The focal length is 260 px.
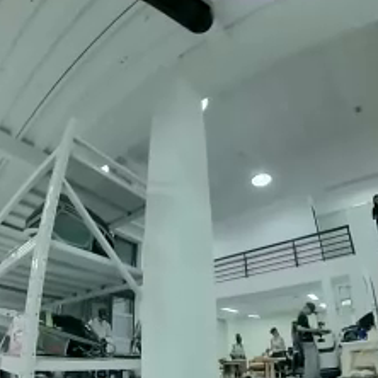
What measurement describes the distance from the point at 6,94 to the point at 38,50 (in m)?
0.590

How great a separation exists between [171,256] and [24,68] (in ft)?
6.546

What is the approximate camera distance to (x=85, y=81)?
2079 mm

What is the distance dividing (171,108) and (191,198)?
593mm

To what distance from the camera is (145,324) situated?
0.889 meters

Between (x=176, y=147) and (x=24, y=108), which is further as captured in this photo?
(x=24, y=108)

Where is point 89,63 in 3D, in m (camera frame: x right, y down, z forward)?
(-0.744, -0.997, 1.953)

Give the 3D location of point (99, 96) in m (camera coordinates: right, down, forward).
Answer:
(-0.750, -0.823, 2.221)

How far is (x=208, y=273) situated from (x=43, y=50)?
199.1cm

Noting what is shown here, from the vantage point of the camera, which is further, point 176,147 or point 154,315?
point 176,147

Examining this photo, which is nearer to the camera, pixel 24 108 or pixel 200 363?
pixel 200 363

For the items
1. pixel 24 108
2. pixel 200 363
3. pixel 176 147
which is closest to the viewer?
pixel 200 363

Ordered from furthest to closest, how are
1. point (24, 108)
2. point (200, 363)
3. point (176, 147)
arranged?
point (24, 108), point (176, 147), point (200, 363)

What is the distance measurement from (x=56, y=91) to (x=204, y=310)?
2157mm

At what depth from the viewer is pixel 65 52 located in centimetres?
184.0

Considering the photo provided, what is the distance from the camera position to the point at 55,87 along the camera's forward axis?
2.107 m

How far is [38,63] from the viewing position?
189.1cm

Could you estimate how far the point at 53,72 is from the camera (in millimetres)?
1974

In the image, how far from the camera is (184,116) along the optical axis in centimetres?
143.1

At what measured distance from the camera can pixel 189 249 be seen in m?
1.034

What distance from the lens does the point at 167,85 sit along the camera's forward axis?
5.358ft

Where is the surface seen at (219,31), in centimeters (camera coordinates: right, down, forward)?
(18.4, -101.2, 162.7)

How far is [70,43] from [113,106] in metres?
0.659
